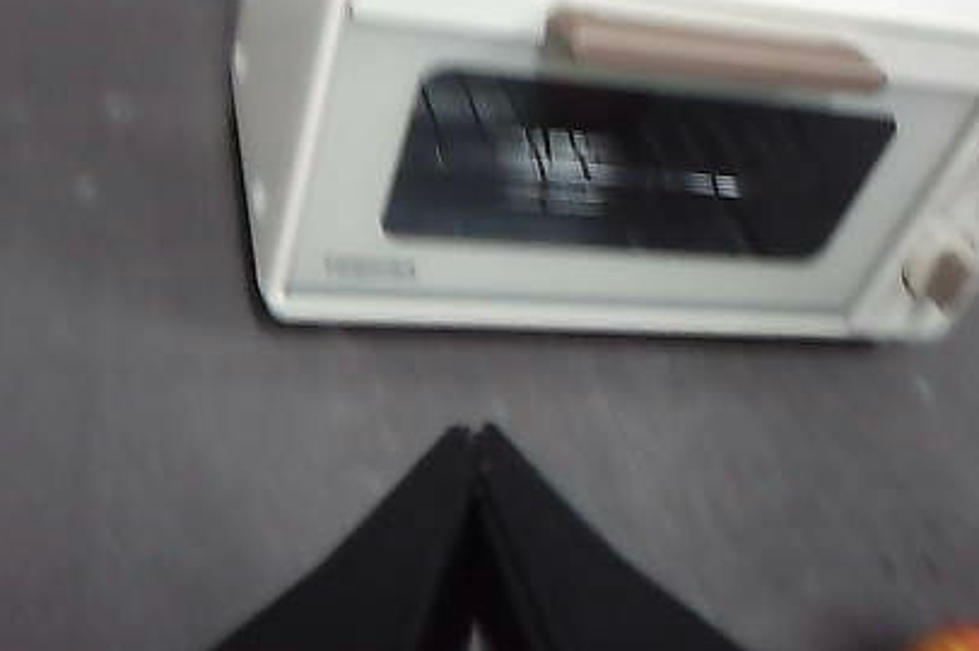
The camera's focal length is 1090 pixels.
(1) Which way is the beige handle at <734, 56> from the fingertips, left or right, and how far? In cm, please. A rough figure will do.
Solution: right 10 cm
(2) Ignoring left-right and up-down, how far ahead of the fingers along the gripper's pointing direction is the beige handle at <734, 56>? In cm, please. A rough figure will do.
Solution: 30 cm
